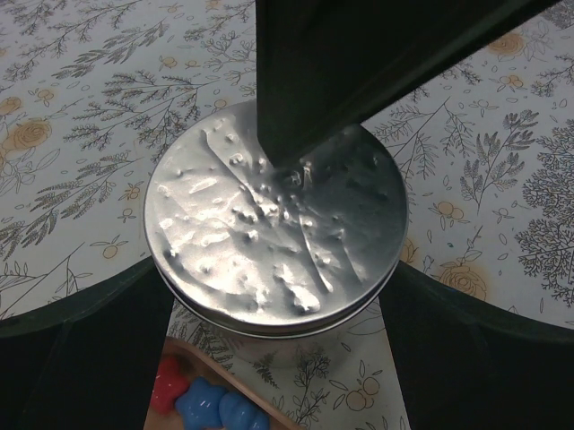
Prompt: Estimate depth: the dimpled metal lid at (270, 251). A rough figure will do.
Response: ~10 centimeters.

